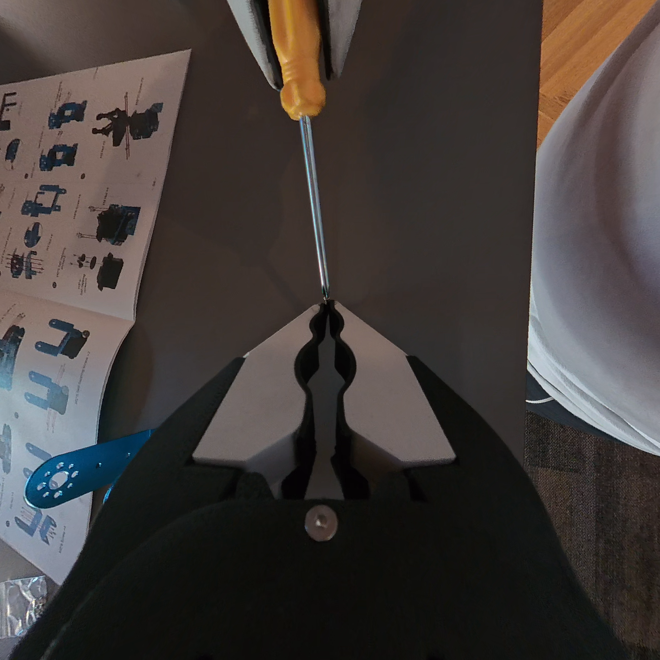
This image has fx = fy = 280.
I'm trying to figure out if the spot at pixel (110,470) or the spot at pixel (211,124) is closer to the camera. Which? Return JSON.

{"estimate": "spot at pixel (110,470)"}

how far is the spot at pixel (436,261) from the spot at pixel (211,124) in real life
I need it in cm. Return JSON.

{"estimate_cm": 18.6}

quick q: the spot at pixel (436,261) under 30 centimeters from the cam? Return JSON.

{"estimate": true}

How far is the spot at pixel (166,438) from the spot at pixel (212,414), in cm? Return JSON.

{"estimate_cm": 1.2}

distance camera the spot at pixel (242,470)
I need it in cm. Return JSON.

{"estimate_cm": 6.3}

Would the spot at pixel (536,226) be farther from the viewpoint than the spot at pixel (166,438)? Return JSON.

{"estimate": true}

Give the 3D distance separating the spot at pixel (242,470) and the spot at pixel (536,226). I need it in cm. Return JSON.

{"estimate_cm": 23.3}

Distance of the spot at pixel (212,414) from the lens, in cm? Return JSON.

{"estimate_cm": 7.6}

